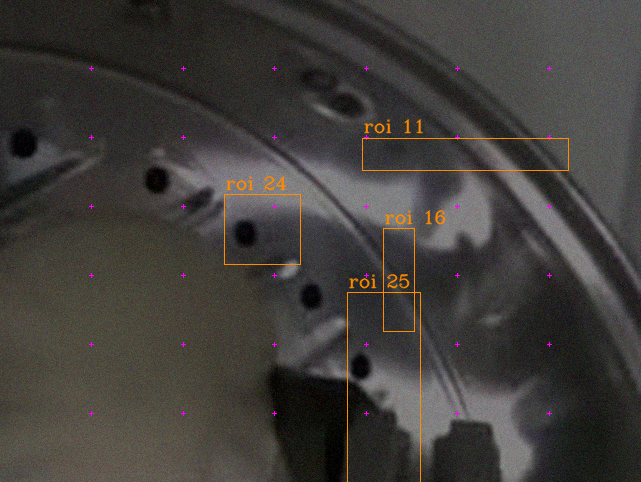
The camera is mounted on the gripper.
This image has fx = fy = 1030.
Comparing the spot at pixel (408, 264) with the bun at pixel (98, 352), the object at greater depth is the spot at pixel (408, 264).
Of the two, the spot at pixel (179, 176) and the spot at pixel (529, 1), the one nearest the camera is the spot at pixel (179, 176).
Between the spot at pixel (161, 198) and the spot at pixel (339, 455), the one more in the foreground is the spot at pixel (339, 455).
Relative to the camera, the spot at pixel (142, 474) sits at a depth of 231 mm.
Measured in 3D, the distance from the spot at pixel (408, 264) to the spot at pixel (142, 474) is 86 mm.
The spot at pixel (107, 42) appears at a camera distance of 229 mm.
